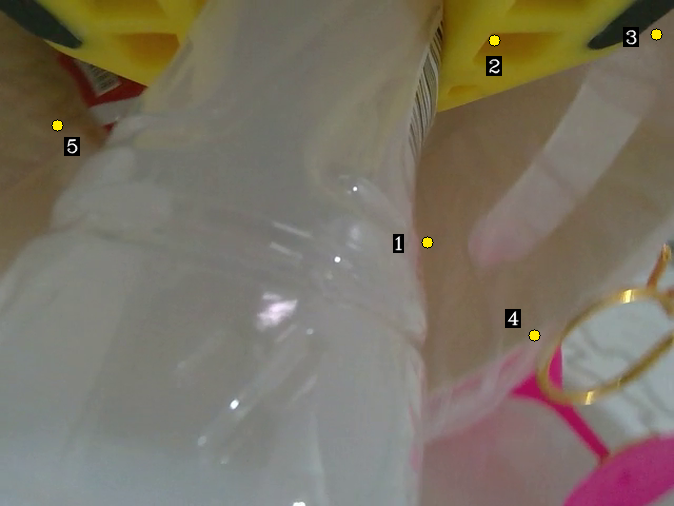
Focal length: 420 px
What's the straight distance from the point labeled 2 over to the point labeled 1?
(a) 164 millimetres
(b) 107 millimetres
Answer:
b
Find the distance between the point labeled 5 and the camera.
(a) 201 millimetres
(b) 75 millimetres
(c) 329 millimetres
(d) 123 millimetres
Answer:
a
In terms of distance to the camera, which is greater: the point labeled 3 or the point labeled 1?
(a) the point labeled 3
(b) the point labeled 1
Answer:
b
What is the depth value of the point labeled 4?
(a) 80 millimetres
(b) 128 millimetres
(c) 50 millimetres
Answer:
b
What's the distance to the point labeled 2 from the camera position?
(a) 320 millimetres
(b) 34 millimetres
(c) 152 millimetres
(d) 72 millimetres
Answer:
d
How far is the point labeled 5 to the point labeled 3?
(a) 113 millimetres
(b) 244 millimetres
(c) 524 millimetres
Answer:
b
